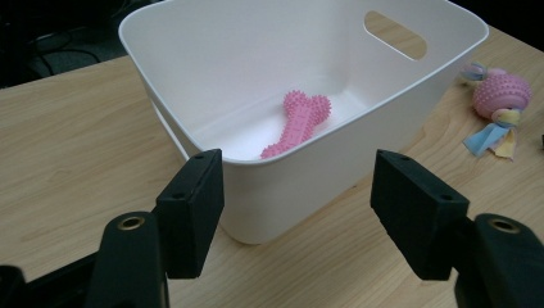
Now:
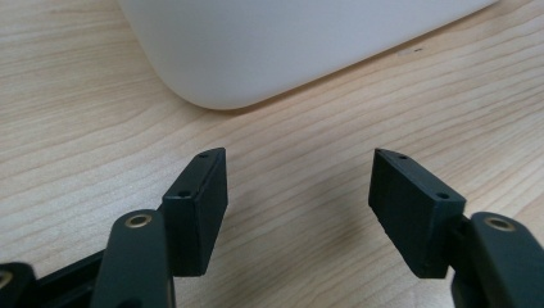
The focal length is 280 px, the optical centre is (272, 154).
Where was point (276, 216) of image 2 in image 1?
[289, 297]
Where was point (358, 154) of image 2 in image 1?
[326, 258]
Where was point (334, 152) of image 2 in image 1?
[313, 258]
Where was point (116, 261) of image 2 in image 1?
on the gripper
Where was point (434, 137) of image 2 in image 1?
[363, 243]
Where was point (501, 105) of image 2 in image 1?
hidden
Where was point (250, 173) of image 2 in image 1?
[274, 275]
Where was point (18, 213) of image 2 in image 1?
out of view
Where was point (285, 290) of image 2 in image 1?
out of view
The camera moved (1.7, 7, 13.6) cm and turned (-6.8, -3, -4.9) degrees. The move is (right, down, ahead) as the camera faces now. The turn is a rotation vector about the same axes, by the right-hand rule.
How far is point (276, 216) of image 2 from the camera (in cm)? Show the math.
In image 1: (289, 297)
Lens distortion: small
With the camera's turn undone = (289, 297) rotated by (6.8, 3, 4.9) degrees = (292, 259)
Shift in y = 259 - 216 = 43 px
Pixels from centre = 259 - 154 = 105 px
Depth = (focal length × move down - pixels from centre × move ahead) / shift = (280 × 7 - 105 × 13.6) / 43 = (1960 - 1428) / 43 = 532 / 43 = 12.4 cm
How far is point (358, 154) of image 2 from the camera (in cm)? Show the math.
In image 1: (326, 258)
Lens distortion: small
With the camera's turn undone = (326, 258) rotated by (6.8, 3, 4.9) degrees = (332, 227)
Shift in y = 227 - 154 = 73 px
Pixels from centre = 227 - 154 = 73 px
Depth = (focal length × move down - pixels from centre × move ahead) / shift = (280 × 7 - 73 × 13.6) / 73 = (1960 - 992.8) / 73 = 967.2 / 73 = 13.2 cm
